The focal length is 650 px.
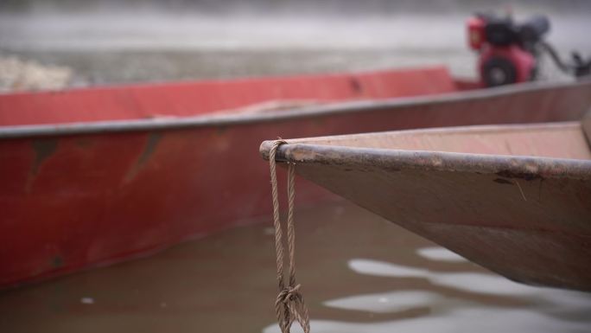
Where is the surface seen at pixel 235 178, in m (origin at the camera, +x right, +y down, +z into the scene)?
(-0.36, 0.07, 3.91)

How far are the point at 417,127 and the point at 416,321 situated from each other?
83.7 inches

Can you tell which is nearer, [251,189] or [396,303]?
[396,303]

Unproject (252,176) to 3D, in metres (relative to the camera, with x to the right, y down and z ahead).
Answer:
(-0.27, 0.06, 4.01)

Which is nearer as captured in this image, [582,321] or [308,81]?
[582,321]

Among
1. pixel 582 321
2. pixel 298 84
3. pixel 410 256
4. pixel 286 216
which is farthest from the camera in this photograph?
pixel 298 84

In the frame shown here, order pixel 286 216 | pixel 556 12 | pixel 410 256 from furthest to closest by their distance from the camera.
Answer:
pixel 556 12
pixel 286 216
pixel 410 256

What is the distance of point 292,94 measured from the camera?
226 inches

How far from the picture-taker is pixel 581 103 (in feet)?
19.1

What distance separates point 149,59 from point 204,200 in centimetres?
1141

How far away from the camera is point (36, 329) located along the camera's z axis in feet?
9.05

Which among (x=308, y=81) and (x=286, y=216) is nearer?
(x=286, y=216)

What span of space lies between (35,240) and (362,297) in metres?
1.61

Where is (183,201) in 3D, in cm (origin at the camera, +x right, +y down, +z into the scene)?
(-64, 20, 369)

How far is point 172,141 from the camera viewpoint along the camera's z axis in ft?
11.4

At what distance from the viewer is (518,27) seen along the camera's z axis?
19.9 ft

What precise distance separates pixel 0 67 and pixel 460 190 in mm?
9770

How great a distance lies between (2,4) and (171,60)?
13.8 m

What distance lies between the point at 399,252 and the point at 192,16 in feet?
81.6

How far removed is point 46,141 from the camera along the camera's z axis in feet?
9.89

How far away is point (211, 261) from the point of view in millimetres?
3449

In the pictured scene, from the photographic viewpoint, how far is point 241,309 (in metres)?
2.89

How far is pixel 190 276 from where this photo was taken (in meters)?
3.27
